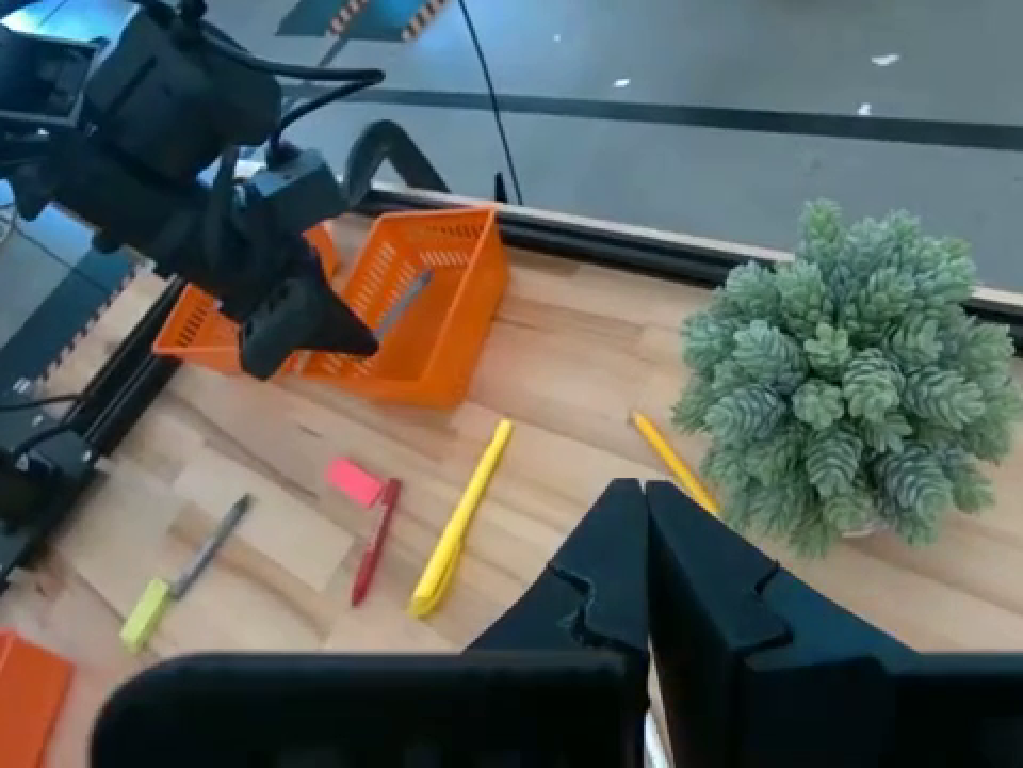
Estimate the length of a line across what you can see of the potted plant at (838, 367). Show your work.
Real size: about 12.4 cm
Edges: (785, 264), (929, 540)
Apparent size = sqrt((929 - 785)^2 + (540 - 264)^2) = 311 px
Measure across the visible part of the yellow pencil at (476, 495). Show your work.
Real size: about 13.1 cm
Edges: (418, 614), (511, 427)
Apparent size = sqrt((511 - 418)^2 + (614 - 427)^2) = 209 px
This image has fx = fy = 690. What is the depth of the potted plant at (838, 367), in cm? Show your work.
Depth = focal length * real size / apparent size = 690 * 12.4 / 311 = 27.5 cm
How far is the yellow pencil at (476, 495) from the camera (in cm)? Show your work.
Depth = focal length * real size / apparent size = 690 * 13.1 / 209 = 43.2 cm
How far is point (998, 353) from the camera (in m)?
0.266
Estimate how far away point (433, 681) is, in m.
0.035
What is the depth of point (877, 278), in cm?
26.5
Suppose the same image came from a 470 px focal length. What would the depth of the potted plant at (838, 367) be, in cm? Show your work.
Depth = focal length * real size / apparent size = 470 * 12.4 / 311 = 18.7 cm
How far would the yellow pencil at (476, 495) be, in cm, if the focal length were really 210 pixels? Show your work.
Depth = focal length * real size / apparent size = 210 * 13.1 / 209 = 13.2 cm
